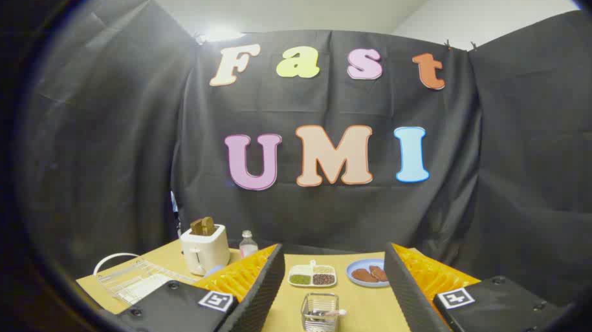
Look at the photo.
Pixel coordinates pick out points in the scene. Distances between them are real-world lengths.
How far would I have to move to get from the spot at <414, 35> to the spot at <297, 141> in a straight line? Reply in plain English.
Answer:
It comes to 2070 millimeters.
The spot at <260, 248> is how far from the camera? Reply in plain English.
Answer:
Depth: 1013 millimeters.
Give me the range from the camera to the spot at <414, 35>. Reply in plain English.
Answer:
1638 millimeters or so.
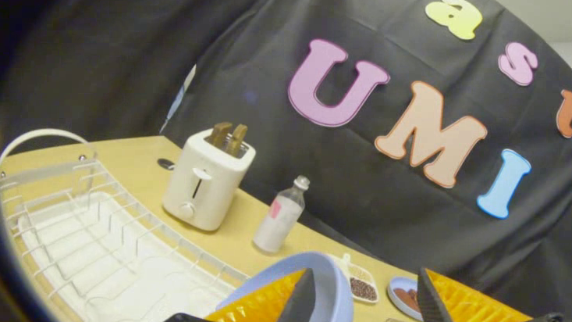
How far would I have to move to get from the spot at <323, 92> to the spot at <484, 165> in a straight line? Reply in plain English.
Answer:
It comes to 681 millimeters.
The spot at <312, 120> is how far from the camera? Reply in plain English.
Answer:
Depth: 877 millimeters.
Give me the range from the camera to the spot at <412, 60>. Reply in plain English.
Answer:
799 millimeters or so.
